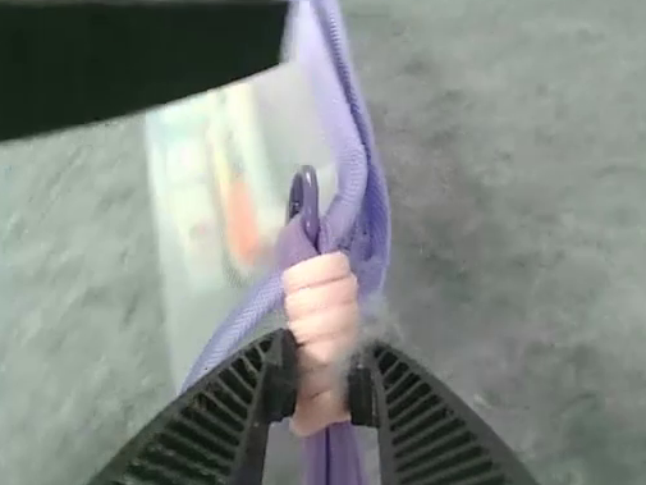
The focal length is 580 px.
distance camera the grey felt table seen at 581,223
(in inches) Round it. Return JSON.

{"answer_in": 10}

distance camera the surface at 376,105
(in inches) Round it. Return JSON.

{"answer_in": 12}

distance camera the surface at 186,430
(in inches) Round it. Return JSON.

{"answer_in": 4}

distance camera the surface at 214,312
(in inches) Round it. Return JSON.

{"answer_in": 11}

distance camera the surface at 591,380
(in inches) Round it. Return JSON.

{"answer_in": 9}

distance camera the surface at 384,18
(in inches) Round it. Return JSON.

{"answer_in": 14}

